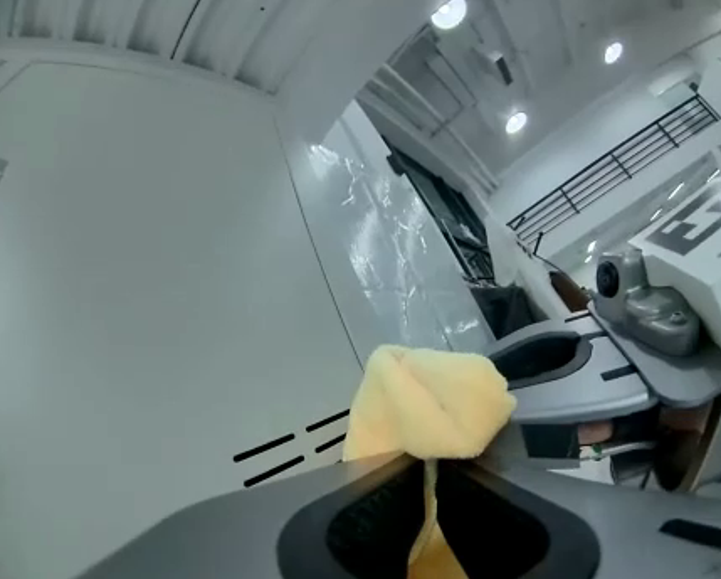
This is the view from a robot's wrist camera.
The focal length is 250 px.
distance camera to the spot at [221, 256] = 145 mm
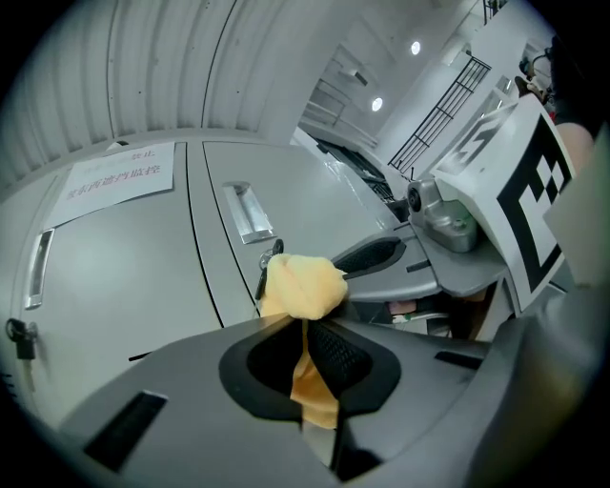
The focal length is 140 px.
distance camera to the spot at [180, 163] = 165 mm
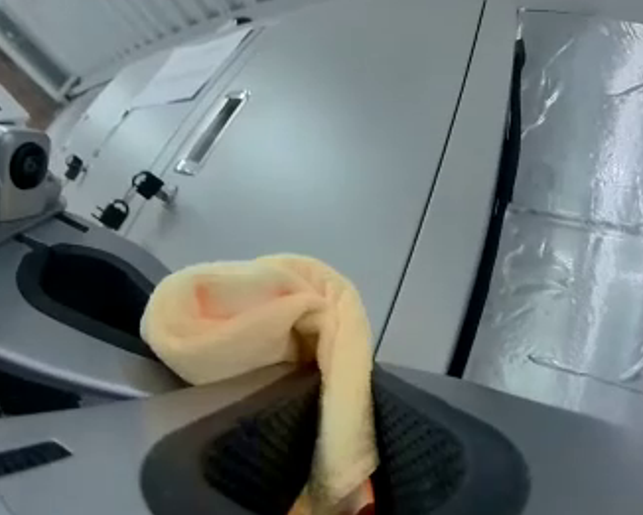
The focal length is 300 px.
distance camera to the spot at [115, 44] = 2242 mm
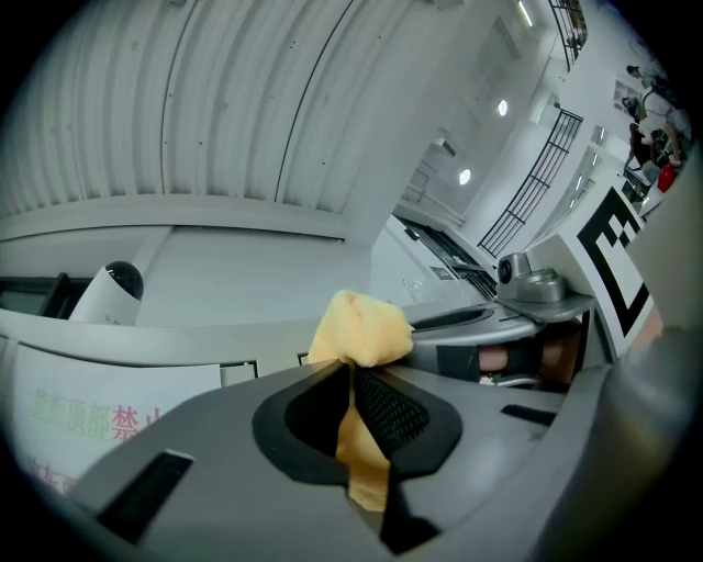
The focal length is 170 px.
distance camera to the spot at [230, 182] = 790 mm
